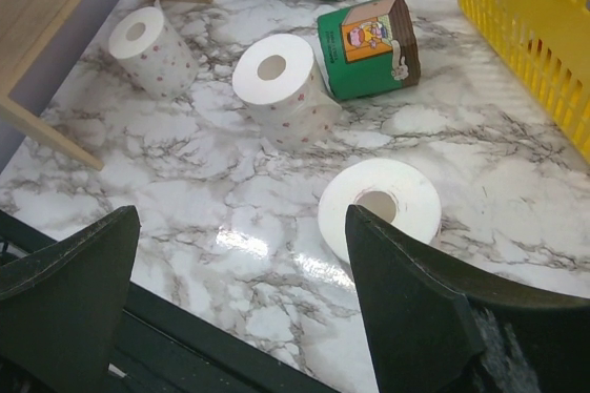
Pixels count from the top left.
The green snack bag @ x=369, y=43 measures 10.6 cm across.
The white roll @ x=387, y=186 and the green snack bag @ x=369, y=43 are 19.2 cm apart.
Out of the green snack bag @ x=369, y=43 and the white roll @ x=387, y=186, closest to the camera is the white roll.
